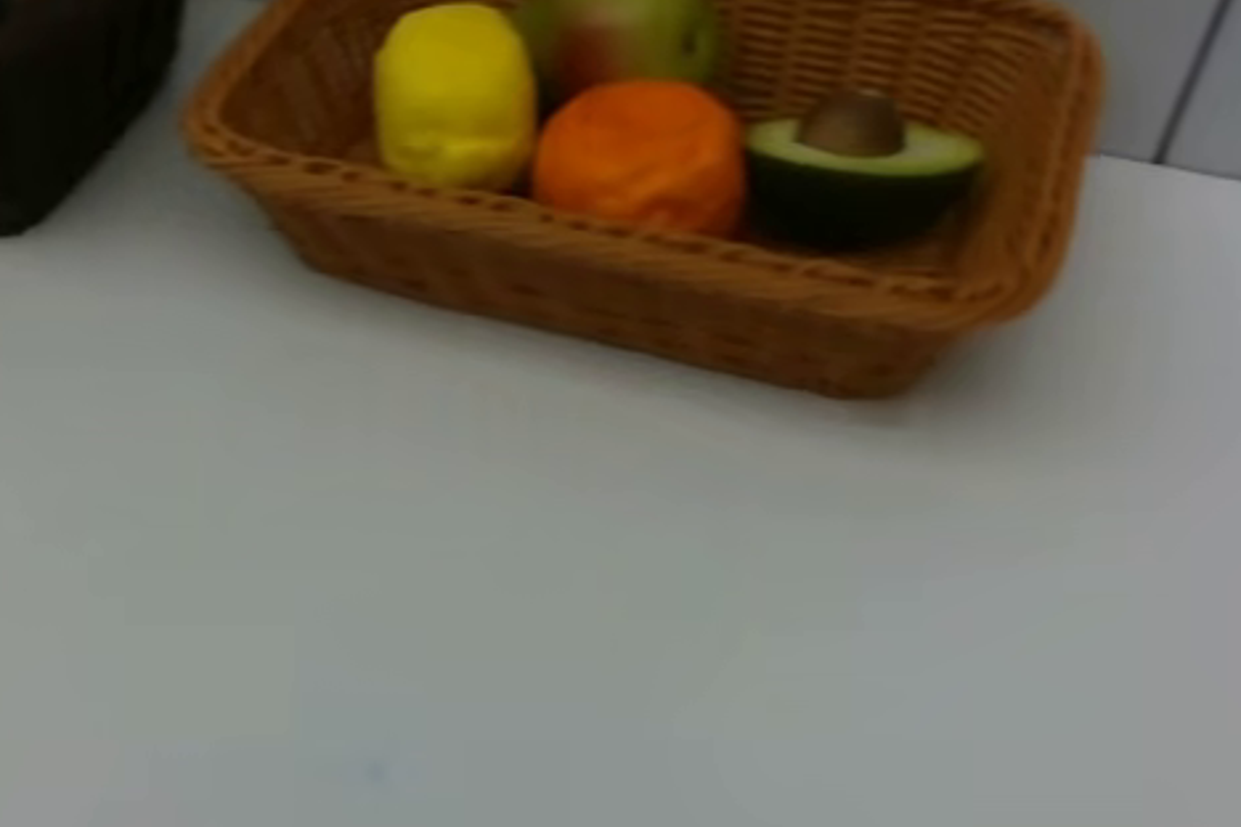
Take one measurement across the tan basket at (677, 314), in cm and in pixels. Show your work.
True size ≈ 29.3 cm
Opposite edges: (215, 62), (1072, 223)
Size in the image = √((1072 - 215)² + (223 - 62)²) = 872 px
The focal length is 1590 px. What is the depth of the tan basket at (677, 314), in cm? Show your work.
Depth = focal length · true size / size in the image = 1590 · 29.3 / 872 = 53.4 cm
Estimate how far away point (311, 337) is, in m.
0.58
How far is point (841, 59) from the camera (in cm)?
61.9
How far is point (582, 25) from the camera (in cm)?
57.6
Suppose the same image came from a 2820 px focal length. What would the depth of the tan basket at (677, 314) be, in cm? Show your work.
Depth = focal length · true size / size in the image = 2820 · 29.3 / 872 = 94.8 cm
